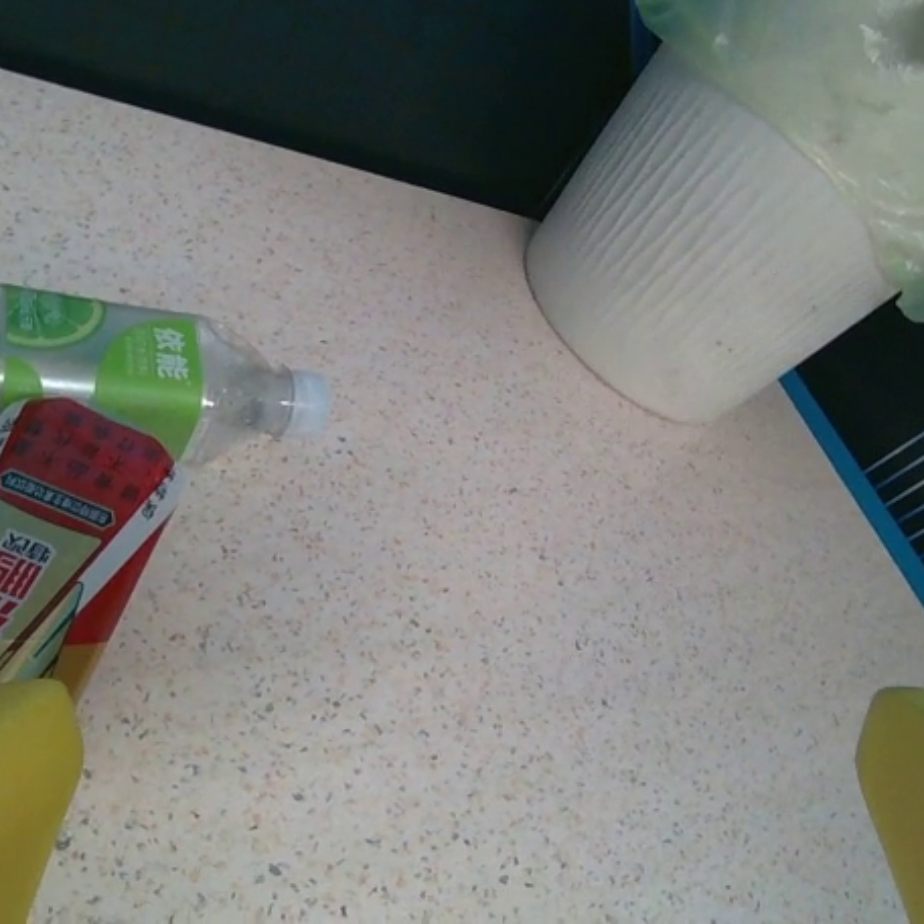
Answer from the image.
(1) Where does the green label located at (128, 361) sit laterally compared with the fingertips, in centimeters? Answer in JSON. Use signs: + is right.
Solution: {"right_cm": -13.1}
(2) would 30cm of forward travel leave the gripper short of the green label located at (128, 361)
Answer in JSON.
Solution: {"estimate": false}
